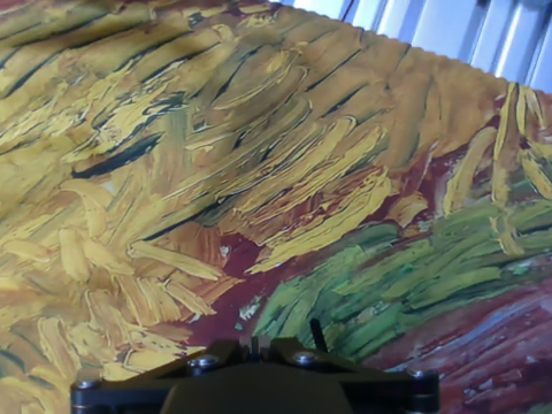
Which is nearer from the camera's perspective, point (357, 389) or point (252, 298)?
point (357, 389)

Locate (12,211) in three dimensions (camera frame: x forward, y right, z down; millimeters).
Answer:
(319, -163, 2)

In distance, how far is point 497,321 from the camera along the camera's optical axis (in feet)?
1.059

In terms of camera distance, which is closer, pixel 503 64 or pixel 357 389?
pixel 357 389

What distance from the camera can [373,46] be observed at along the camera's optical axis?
331 mm

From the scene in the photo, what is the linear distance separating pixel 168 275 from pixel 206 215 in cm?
4.4

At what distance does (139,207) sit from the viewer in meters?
0.320

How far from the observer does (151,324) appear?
0.319 metres

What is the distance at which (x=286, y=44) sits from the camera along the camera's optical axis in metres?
0.328

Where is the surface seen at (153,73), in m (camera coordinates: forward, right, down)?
(0.323, -0.077, -0.084)

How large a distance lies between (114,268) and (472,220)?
0.732ft

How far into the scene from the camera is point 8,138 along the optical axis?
0.321 meters

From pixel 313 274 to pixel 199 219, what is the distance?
0.258 ft

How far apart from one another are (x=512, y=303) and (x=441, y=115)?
0.123m

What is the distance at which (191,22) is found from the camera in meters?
0.327

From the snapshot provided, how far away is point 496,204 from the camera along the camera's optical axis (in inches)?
12.85

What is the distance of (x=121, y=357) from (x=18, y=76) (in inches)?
7.30

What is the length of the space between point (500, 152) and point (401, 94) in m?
0.071

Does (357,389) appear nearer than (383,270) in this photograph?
Yes

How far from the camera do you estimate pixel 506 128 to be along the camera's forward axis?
330 millimetres

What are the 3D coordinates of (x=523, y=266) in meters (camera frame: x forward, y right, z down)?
(0.325, 0.152, 0.036)
